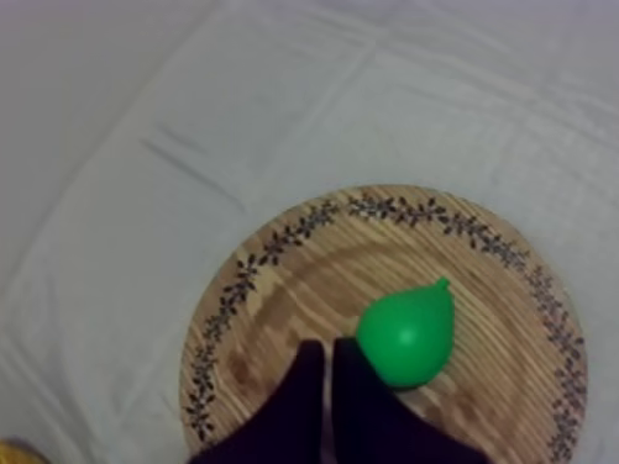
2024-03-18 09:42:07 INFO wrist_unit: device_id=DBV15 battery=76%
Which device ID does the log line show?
It's DBV15.

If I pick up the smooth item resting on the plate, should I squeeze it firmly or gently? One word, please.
Gently

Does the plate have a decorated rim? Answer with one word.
Yes

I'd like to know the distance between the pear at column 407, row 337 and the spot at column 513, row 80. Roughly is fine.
It comes to 282 millimetres.

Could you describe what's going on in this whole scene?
A round plate with a wood-grain look and a dark leafy border sits on a pale, creased cloth, holding a shiny green object shaped like a pear or a drop. Dark gripper fingers reach in from the bottom edge, in front of part of the plate. A bit of something yellow peeks in at the lower left corner.

